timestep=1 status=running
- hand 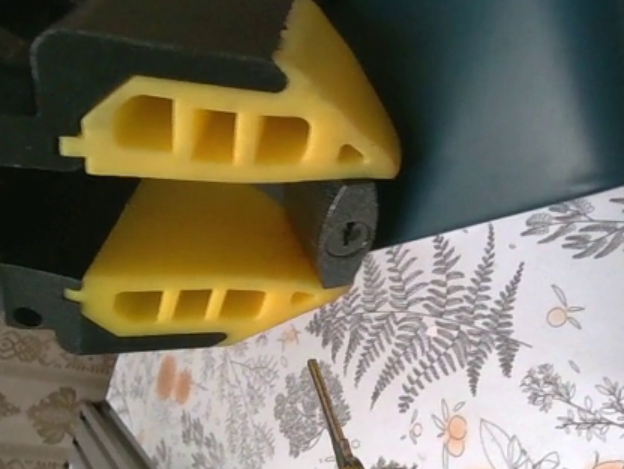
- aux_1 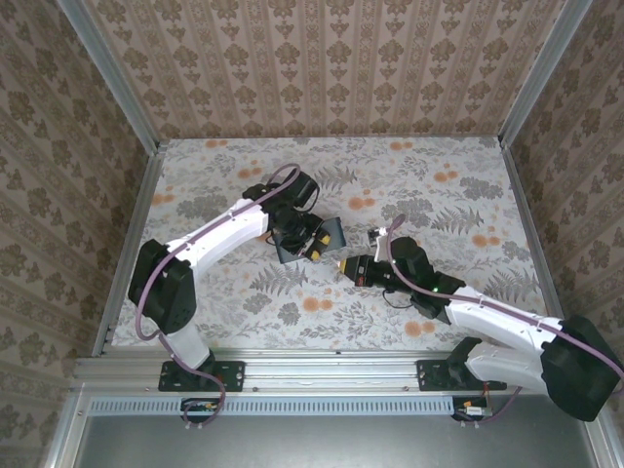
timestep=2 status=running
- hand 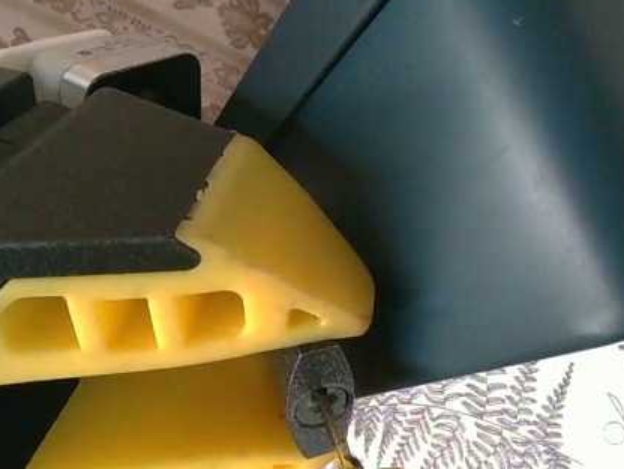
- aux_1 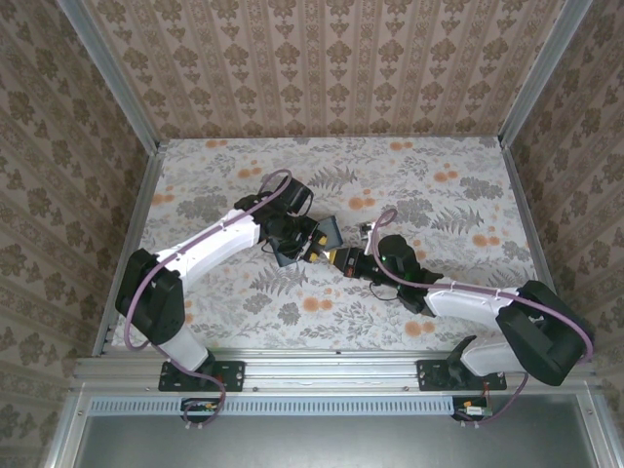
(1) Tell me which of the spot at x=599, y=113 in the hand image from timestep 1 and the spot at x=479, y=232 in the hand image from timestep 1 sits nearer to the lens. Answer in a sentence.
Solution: Comparing how far the spot at x=599, y=113 in the hand image from timestep 1 and the spot at x=479, y=232 in the hand image from timestep 1 are from the camera, the nearer is the spot at x=599, y=113 in the hand image from timestep 1.
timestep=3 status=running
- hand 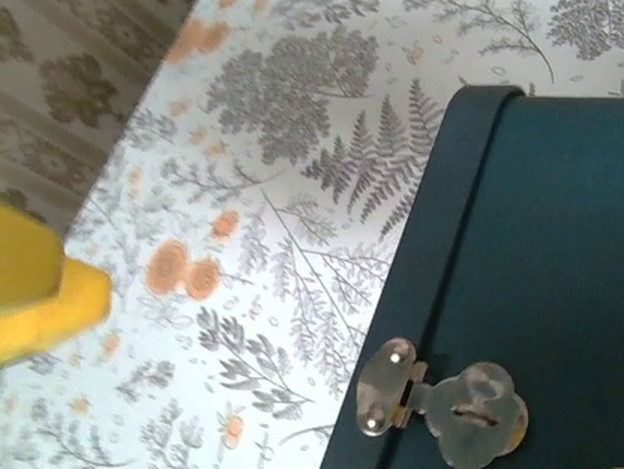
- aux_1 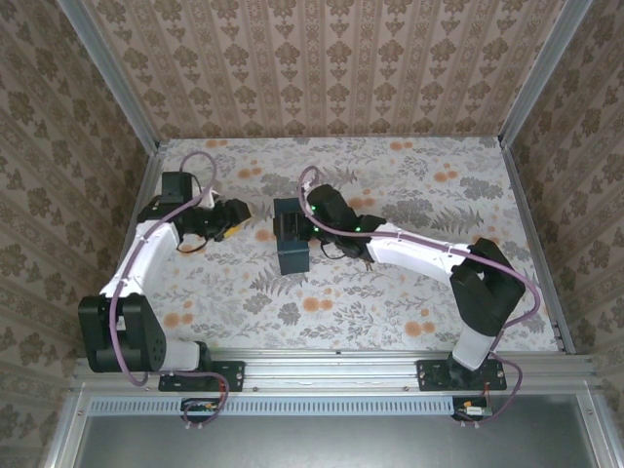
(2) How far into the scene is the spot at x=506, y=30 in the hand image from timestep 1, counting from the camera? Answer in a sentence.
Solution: The z-distance from the camera to the spot at x=506, y=30 in the hand image from timestep 1 is 10.6 centimeters.
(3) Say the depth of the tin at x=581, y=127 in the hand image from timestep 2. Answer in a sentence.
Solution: The tin at x=581, y=127 in the hand image from timestep 2 is at a depth of 7.5 centimeters.
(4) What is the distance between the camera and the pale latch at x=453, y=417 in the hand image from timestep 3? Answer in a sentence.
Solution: Measured from the camera, the pale latch at x=453, y=417 in the hand image from timestep 3 is 12.0 centimeters away.
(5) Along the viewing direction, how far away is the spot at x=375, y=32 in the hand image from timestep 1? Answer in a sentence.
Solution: The z-distance from the camera to the spot at x=375, y=32 in the hand image from timestep 1 is 13.0 centimeters.
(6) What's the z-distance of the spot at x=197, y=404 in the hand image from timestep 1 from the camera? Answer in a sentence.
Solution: Seen from the camera, the spot at x=197, y=404 in the hand image from timestep 1 lies at a depth of 46.0 centimeters.
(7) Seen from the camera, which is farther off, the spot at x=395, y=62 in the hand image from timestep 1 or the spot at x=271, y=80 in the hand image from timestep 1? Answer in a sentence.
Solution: When the spot at x=395, y=62 in the hand image from timestep 1 and the spot at x=271, y=80 in the hand image from timestep 1 are compared by camera distance, the farther is the spot at x=395, y=62 in the hand image from timestep 1.
